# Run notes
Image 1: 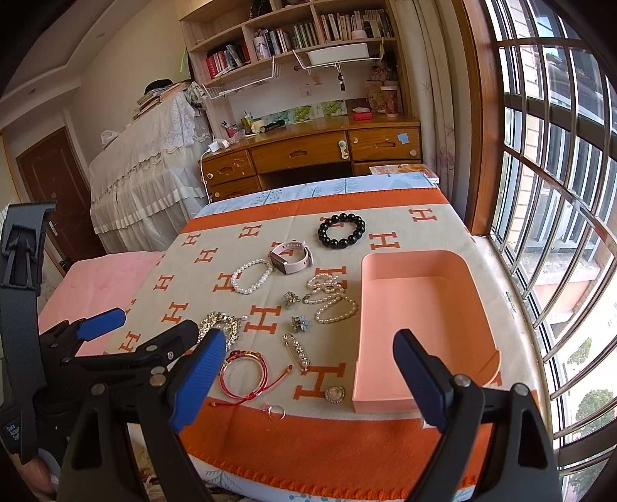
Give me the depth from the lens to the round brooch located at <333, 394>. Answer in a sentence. It's 8.2 inches away.
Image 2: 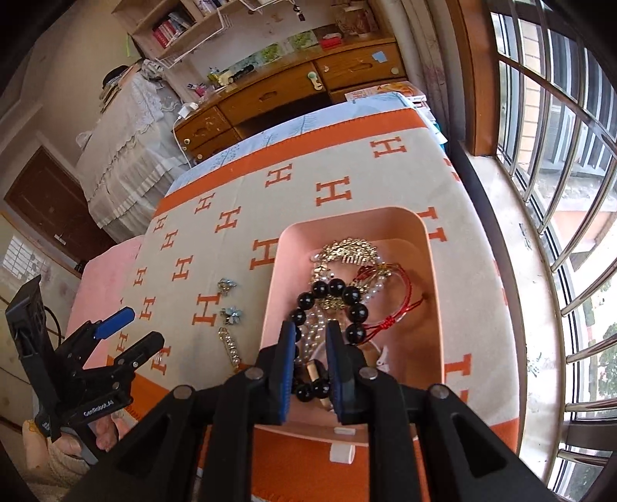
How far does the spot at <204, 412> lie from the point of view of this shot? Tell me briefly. Estimated at 2.4 inches.
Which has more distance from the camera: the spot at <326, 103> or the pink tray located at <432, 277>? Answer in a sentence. The spot at <326, 103> is the farther one.
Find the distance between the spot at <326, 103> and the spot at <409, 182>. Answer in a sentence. The distance is about 33.9 inches.
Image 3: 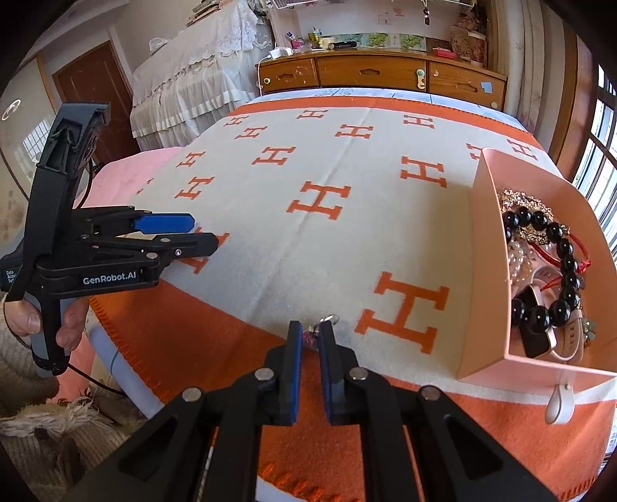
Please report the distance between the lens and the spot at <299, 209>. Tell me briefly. Around 7.7 inches.
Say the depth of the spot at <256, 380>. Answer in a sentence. The spot at <256, 380> sits about 2.9 inches away.
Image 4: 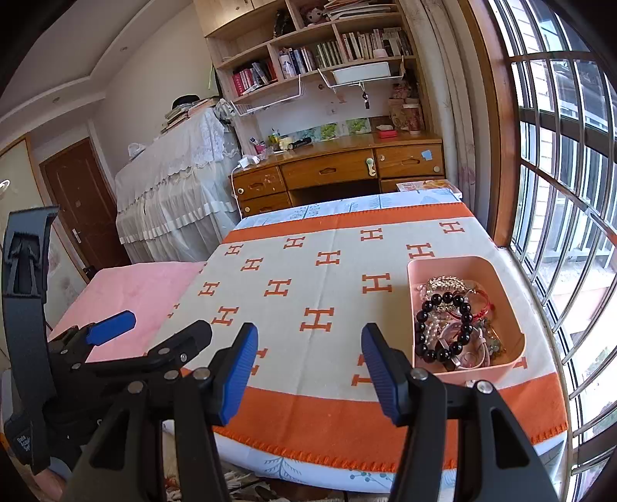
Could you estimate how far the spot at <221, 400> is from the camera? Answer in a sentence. That's 2.6 inches.
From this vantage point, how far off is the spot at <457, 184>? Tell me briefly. Roughly 37.0 inches.
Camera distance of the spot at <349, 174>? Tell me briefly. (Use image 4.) Around 43.3 inches.
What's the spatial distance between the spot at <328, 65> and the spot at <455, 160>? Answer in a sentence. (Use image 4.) They're about 35.9 inches apart.
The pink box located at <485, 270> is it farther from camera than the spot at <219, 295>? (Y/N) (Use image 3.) N
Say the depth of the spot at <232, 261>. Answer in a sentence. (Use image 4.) I'd estimate 21.6 inches.
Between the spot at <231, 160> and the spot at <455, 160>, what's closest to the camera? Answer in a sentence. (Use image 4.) The spot at <455, 160> is closest.
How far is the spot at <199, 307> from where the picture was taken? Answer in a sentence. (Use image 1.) Its depth is about 13.6 inches.
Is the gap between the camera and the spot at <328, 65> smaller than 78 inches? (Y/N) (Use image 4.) Y
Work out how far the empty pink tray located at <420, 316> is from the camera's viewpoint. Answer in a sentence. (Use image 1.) It's about 9.7 inches away.
